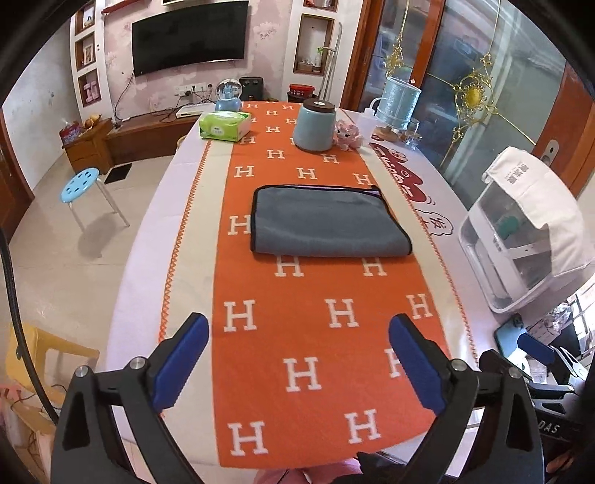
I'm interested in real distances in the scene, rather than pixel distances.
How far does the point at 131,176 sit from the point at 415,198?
7.179ft

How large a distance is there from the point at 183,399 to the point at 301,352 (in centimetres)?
17.6

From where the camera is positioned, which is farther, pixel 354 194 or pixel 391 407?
pixel 354 194

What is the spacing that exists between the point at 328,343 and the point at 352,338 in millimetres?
38

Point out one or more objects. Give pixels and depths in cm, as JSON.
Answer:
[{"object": "orange runner", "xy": [315, 334], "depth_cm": 30.8}]

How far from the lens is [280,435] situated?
21.8 centimetres

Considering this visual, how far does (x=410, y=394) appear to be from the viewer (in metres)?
0.261

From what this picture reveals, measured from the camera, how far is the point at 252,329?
30.1cm

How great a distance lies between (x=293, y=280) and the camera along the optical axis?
35.7 cm

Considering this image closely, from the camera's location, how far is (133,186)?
5.022 feet

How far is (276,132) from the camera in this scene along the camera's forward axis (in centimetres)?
66.5

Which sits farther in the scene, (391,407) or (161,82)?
(161,82)

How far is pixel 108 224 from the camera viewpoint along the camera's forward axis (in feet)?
4.197

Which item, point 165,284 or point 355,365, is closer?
point 355,365

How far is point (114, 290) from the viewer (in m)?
1.021

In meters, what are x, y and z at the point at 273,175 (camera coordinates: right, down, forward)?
(-0.053, -0.182, 0.517)

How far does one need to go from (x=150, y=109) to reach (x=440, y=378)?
2702mm

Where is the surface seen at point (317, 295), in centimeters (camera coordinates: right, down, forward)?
(3.2, 6.6, 34.5)
